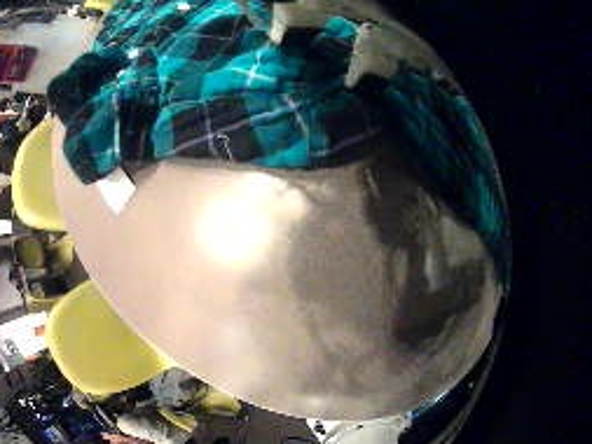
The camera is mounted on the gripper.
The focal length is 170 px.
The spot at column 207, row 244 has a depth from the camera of 9.7 cm.
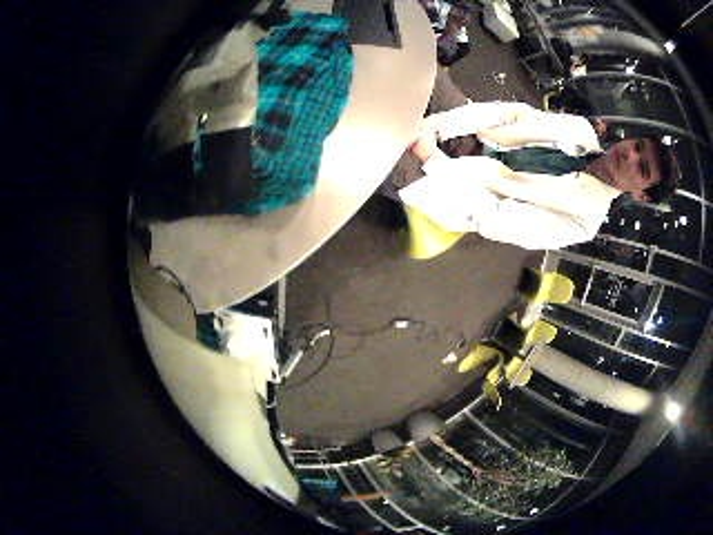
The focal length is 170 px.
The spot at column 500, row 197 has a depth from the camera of 49.5 cm.
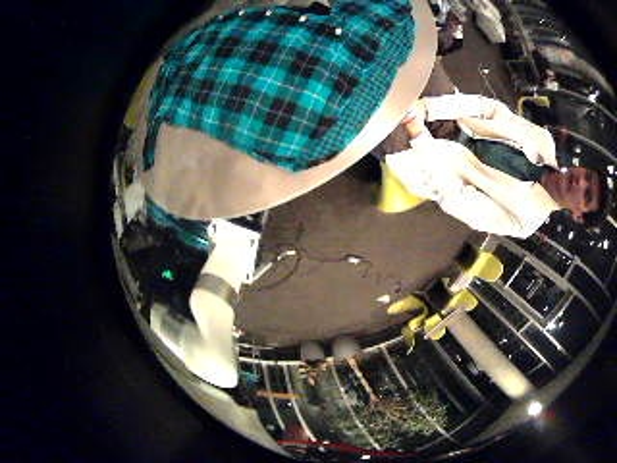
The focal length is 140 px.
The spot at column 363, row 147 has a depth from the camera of 25.3 cm.
